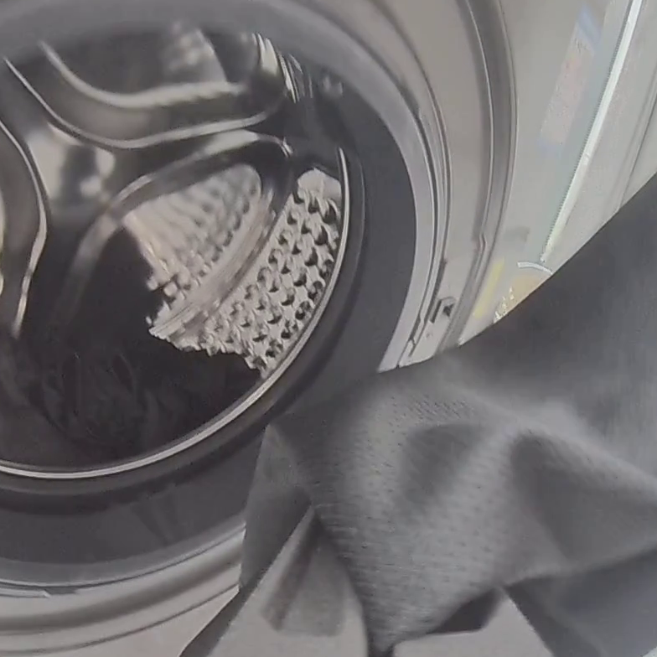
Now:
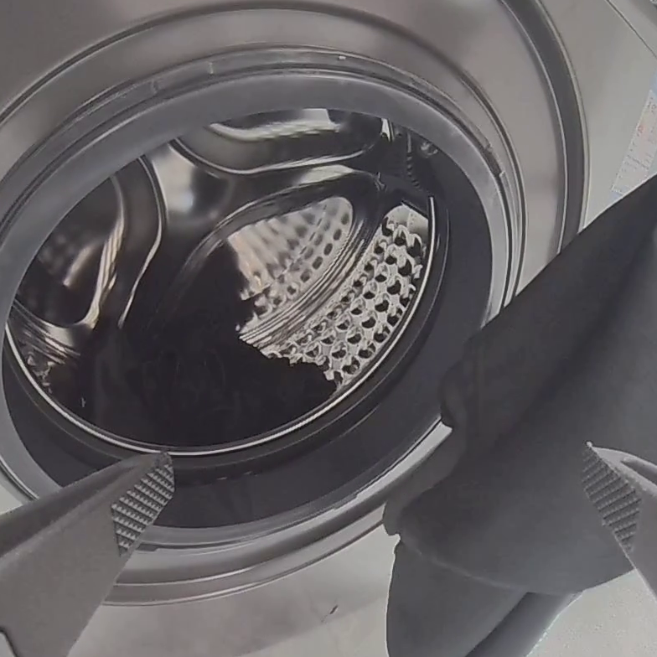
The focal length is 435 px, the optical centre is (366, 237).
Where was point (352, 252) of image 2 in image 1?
[263, 226]
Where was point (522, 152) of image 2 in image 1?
[442, 89]
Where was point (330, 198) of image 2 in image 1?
[235, 168]
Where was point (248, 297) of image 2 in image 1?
[156, 287]
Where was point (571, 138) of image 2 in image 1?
[497, 72]
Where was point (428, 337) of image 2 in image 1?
[353, 308]
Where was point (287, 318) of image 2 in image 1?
[200, 305]
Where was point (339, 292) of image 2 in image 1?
[253, 270]
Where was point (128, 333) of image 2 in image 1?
[26, 342]
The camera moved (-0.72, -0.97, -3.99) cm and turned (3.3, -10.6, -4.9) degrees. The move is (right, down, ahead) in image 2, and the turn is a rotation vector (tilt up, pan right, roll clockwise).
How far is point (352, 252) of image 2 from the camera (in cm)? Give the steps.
Same point in image 1: (263, 226)
Lens distortion: small
Corrected for the turn = (263, 226) rotated by (-3.3, 10.6, 4.9) degrees = (345, 246)
Shift in x = 345 − 352 = -7 px, too small to triangulate
Depth ≈ 59.9 cm
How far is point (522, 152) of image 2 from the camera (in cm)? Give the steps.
Same point in image 1: (442, 89)
Lens distortion: too large to triangulate
Depth ≈ 25.2 cm
